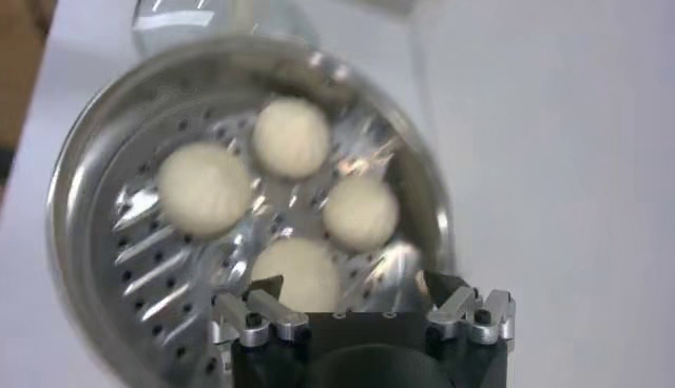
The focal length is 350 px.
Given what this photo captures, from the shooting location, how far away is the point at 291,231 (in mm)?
315

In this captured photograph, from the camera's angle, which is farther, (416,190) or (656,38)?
(656,38)

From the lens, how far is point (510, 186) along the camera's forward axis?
1.689 feet

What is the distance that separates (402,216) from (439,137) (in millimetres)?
371

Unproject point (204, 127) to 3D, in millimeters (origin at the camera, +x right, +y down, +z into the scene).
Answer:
(-128, -69, 325)

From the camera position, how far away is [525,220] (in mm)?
489

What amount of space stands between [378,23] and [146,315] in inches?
27.05

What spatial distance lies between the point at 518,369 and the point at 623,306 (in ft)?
0.528

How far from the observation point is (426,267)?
308 millimetres

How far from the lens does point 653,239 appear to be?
0.378m

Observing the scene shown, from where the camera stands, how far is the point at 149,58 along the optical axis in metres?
0.248

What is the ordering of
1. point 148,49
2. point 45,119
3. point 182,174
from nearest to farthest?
point 182,174, point 45,119, point 148,49

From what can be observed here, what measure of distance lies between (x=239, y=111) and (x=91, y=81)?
25.3 cm

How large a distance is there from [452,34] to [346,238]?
1.735ft

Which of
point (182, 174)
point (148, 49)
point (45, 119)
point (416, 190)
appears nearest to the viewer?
point (182, 174)

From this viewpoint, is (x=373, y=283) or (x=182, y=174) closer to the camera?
(x=182, y=174)

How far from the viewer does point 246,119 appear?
34.6cm

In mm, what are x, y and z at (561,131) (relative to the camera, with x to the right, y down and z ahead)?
(294, -92, 457)

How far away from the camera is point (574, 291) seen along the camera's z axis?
0.422m

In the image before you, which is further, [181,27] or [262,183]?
[181,27]

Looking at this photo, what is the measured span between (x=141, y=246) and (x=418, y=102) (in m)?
0.564

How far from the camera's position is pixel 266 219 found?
1.021 feet

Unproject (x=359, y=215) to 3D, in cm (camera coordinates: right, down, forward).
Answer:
(1.6, 1.3, 30.3)
